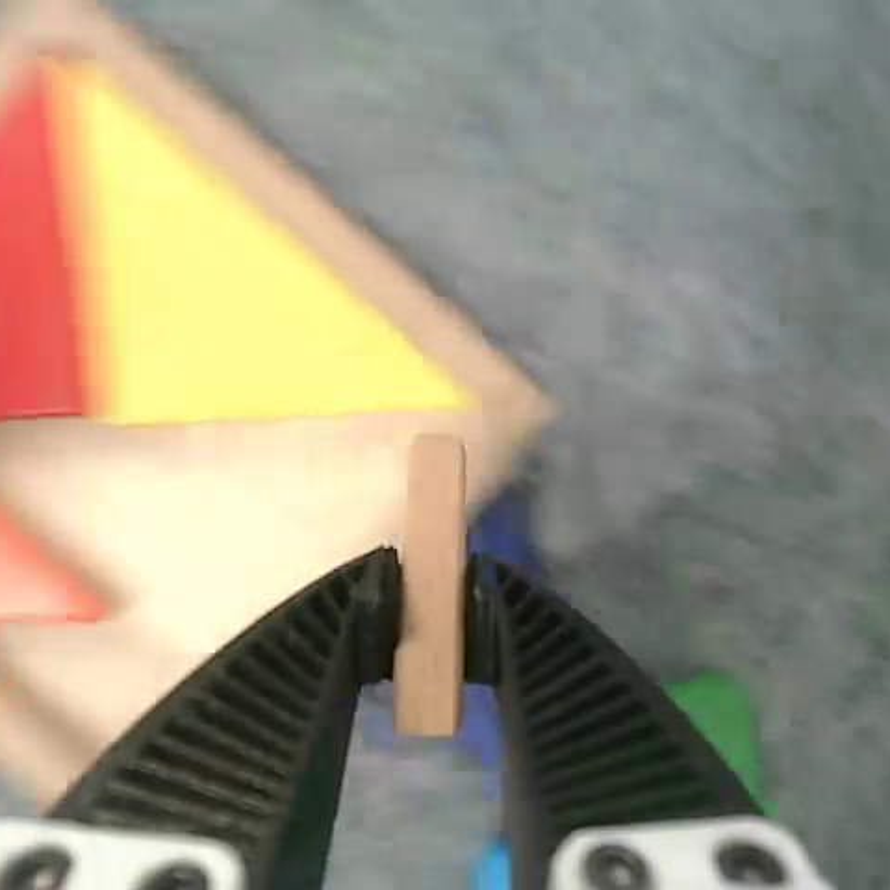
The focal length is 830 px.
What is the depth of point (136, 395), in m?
0.159
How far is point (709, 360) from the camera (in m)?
0.175
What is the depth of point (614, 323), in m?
0.173
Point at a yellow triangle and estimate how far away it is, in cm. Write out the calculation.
Pixel: (228, 280)
Edge pixels: (101, 415), (272, 220)
Size in pixels = √((272 − 101)² + (415 − 220)²) = 259 px
True size ≈ 4.9 cm
Distance = focal length × true size ÷ size in pixels = 830 × 4.9 ÷ 259 = 15.7 cm
